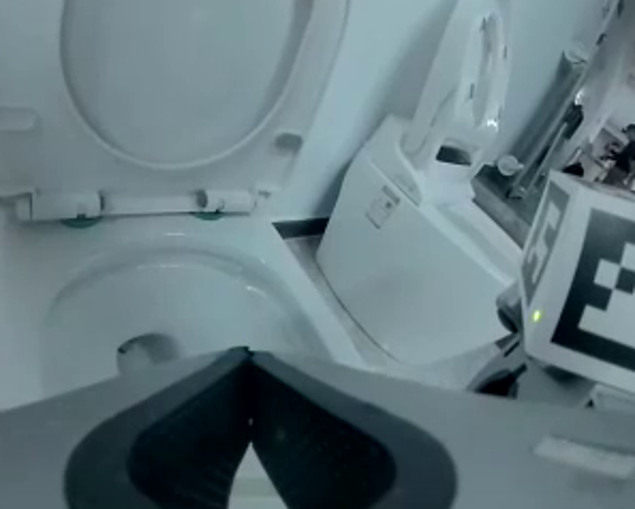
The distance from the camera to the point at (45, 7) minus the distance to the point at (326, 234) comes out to -37 inches.
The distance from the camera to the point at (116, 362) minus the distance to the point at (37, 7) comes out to 11 inches.
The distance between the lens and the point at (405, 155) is 33 inches.
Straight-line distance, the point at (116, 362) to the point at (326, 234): 31 inches.
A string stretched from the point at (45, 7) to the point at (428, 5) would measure 35 inches.
